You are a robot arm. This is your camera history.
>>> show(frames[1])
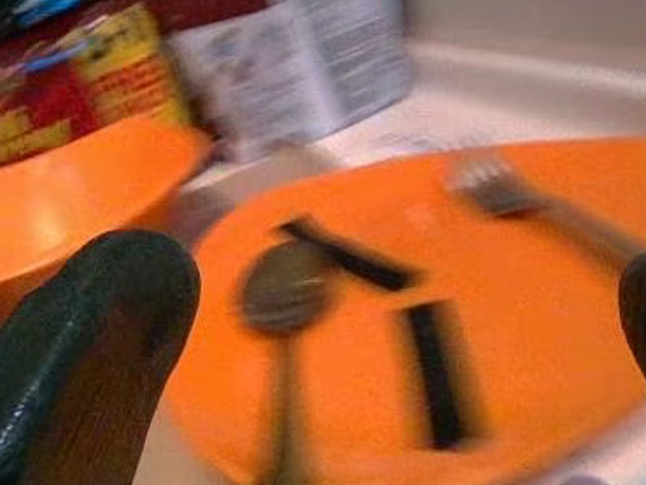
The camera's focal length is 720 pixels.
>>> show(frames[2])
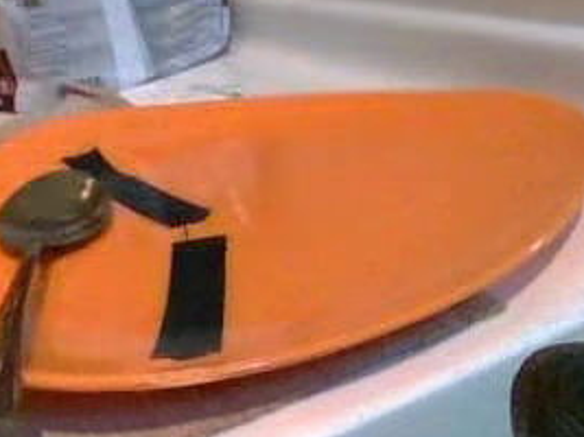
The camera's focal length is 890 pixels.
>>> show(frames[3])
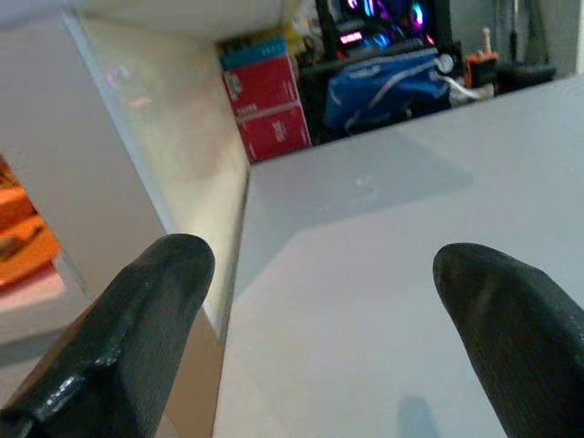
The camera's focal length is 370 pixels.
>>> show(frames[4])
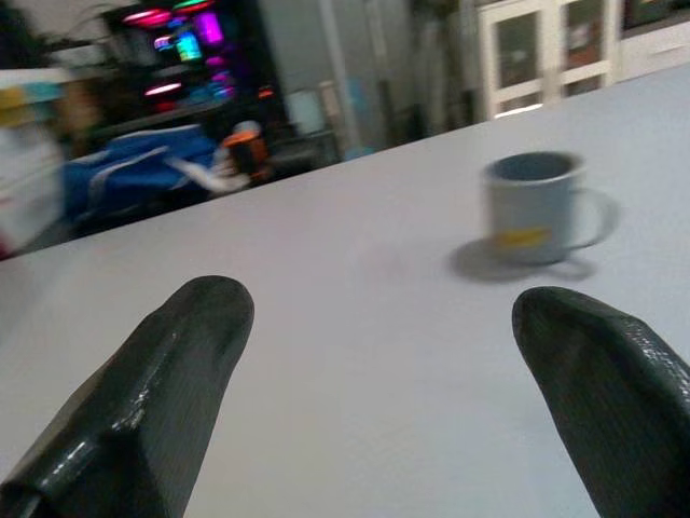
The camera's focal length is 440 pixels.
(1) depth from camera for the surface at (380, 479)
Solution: Depth: 9.3 inches.
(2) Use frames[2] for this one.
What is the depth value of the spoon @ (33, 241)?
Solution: Looks like 11.6 inches.
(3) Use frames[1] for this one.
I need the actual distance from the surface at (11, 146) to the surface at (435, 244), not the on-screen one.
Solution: Around 11.4 inches.
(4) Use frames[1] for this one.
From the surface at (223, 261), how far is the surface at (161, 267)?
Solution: Estimated: 9.6 inches.
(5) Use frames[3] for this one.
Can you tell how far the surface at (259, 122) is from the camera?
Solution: The camera is 32.6 inches from the surface at (259, 122).
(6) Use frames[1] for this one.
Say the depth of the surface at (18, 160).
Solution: Somewhere near 18.0 inches.
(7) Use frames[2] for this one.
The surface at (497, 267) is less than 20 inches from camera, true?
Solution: yep
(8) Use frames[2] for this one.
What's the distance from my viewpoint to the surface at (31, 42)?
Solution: 19.2 inches, roughly.
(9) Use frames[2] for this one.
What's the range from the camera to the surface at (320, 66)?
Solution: It's roughly 18.9 inches from the lens.
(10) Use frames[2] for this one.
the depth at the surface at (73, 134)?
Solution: 14.8 inches, roughly.
